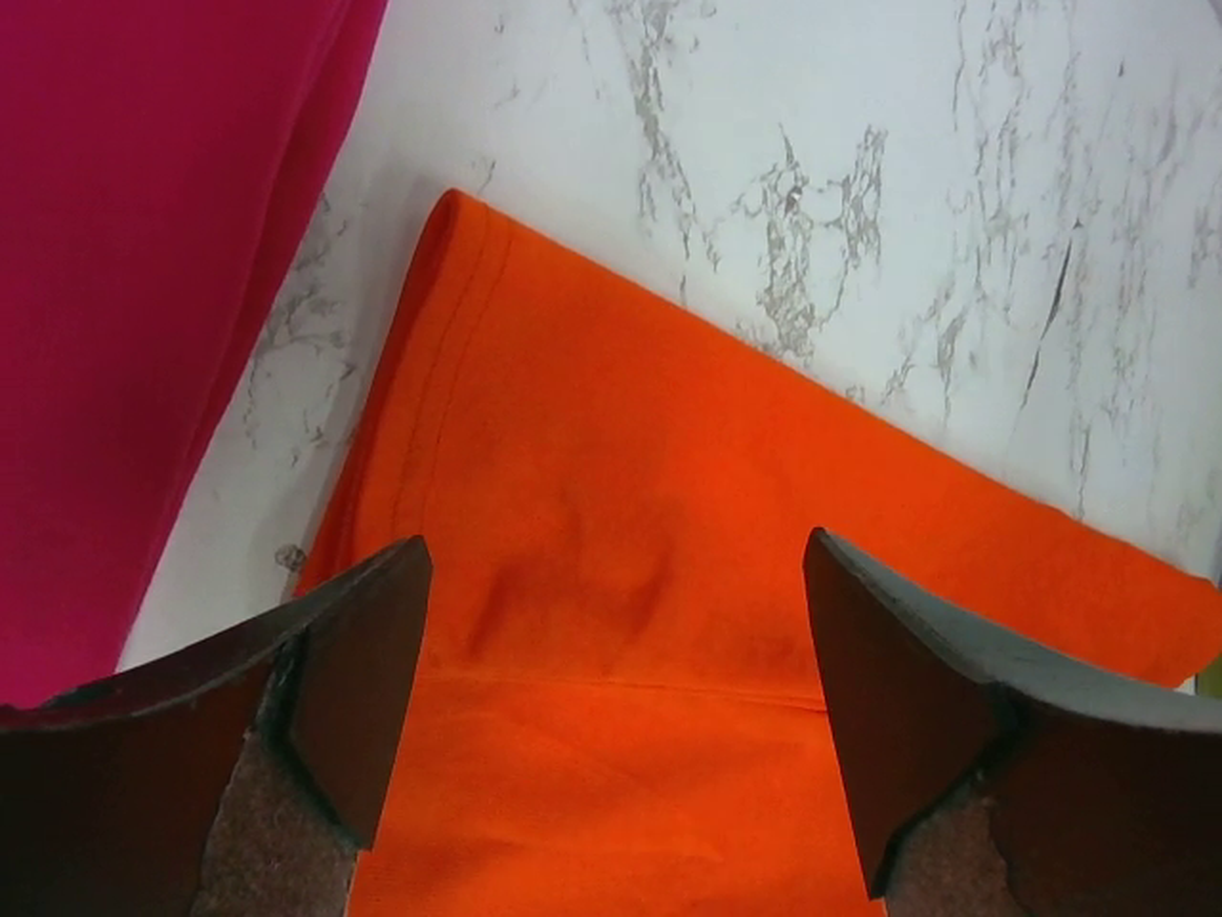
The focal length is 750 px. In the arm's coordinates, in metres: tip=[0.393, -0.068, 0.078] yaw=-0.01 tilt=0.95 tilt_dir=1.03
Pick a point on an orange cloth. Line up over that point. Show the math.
Orange cloth: pixel (617, 478)
Going straight down, the gripper lands at: (493, 517)
Gap right in the picture ≈ 0.040 m
Gap up in the picture ≈ 0.006 m
Picture right, in the arm's axes = (cos(yaw), sin(yaw)) = (cos(-0.01), sin(-0.01)) = (1.000, -0.010)
Picture up, in the arm's axes = (-sin(yaw), cos(yaw)) = (0.010, 1.000)
Move = gap right × picture right + gap up × picture up = 0.040 × (1.000, -0.010) + 0.006 × (0.010, 1.000) = (0.040, 0.006) m
Target = tip + move = (0.393, -0.068) + (0.040, 0.006) = (0.433, -0.062) m
Length of the move = √(0.040² + 0.006²) = 0.040 m
Lined up before the move (within 0.02 m)? 0.040 ≥ 0.02, so no
